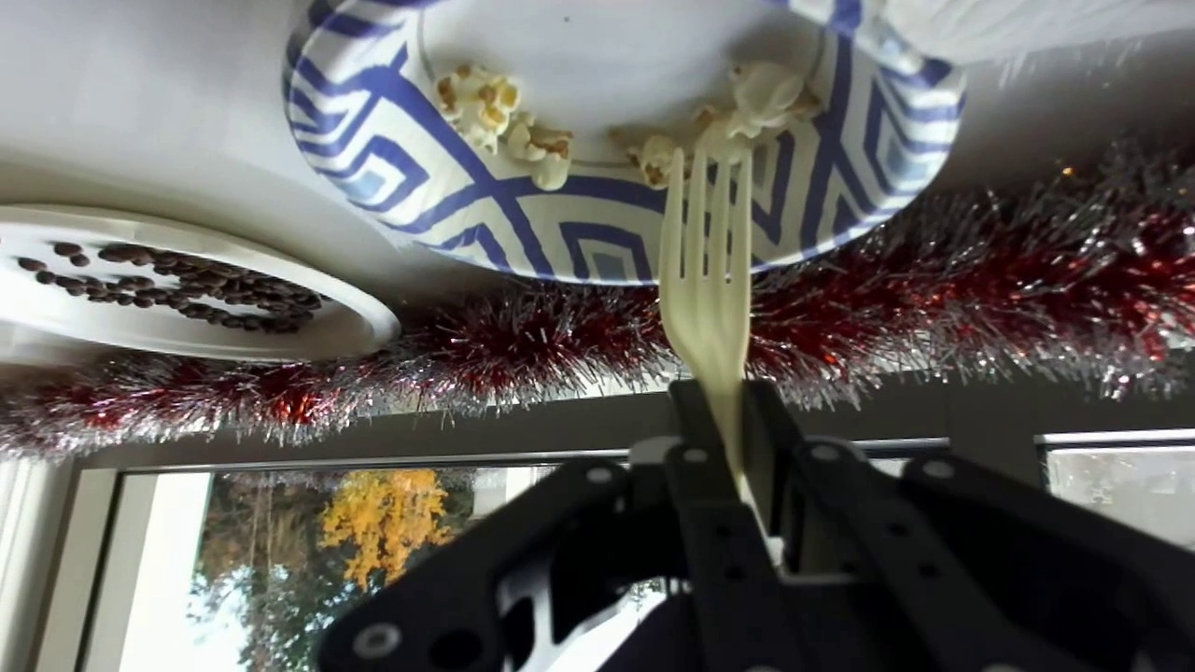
To grasp the popcorn @ (479,96), what opening width is needed?
2 cm
What's the depth to the fork?
I'd estimate 18 cm.
Compute the depth of the popcorn @ (479,96) in camera coordinates.
17 cm from the camera.
